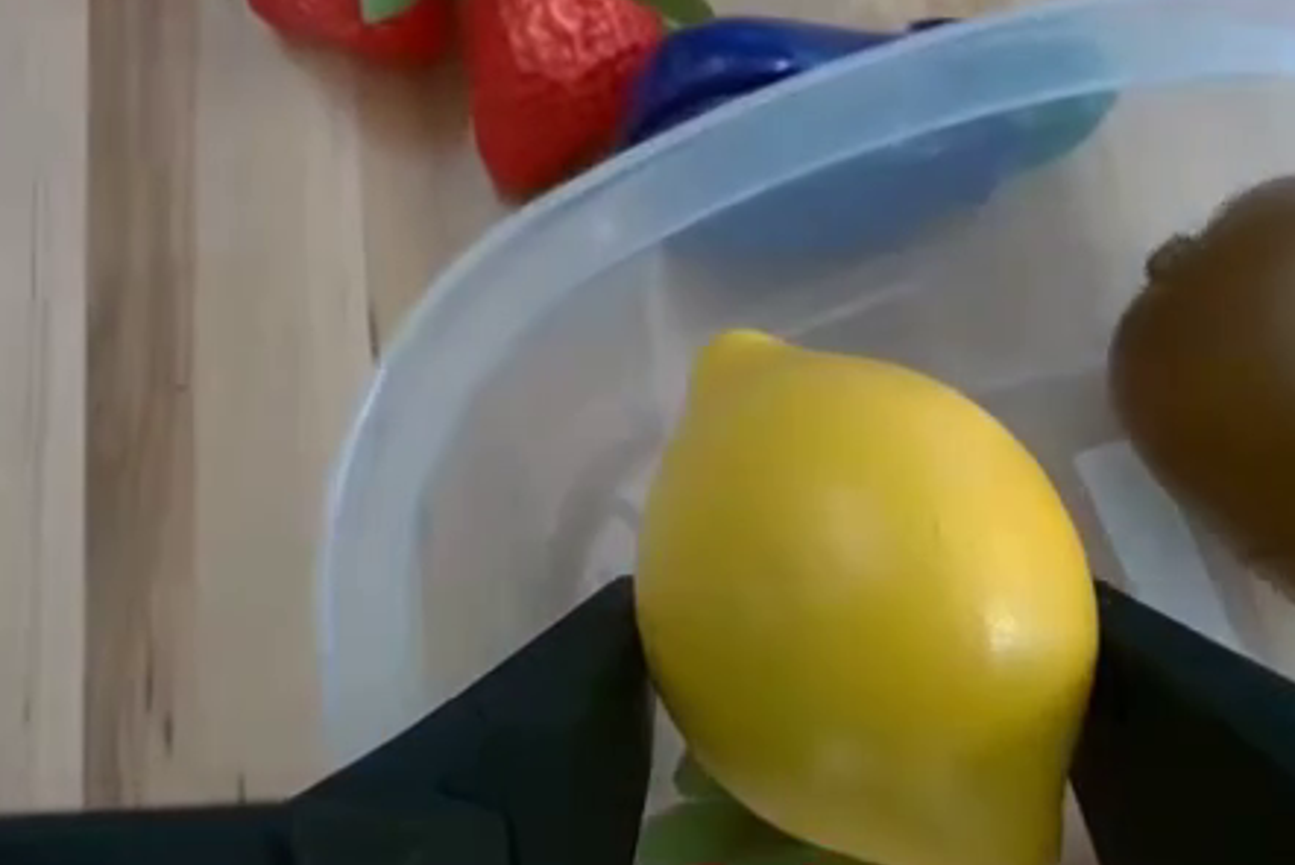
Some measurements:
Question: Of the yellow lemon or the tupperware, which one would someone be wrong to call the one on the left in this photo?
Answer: the tupperware

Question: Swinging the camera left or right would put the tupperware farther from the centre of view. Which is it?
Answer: left

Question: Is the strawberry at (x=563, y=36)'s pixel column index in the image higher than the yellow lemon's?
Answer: no

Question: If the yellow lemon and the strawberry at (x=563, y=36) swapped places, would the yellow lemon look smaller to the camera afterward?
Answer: yes

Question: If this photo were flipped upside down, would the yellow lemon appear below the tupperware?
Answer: no

